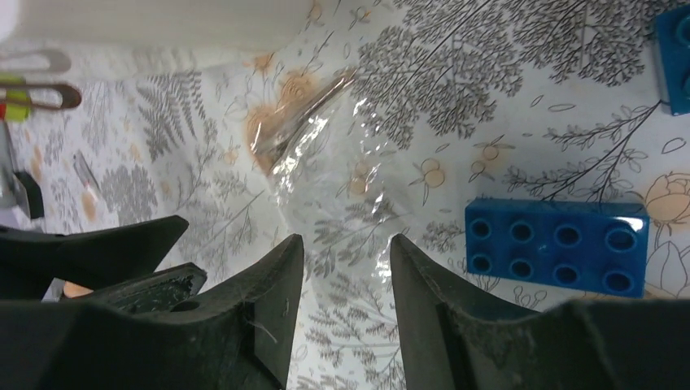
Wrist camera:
Question: In the camera image, if the gripper moves a little to the left, is it moving toward or away from the blue brick @ (x=564, y=244)?
Answer: away from

Question: If this photo were flipped vertically, which side would the flowered table cover @ (x=506, y=85) be on, left or right?
Answer: right

Question: If grasping right here misses the blue brick @ (x=564, y=244), should the retry be further to the left or right in the camera view?
Answer: right

Question: Using clock directions with 12 straight ahead, is the flowered table cover @ (x=506, y=85) nearer 3 o'clock or 9 o'clock for someone behind the camera facing the same way?
Answer: 3 o'clock

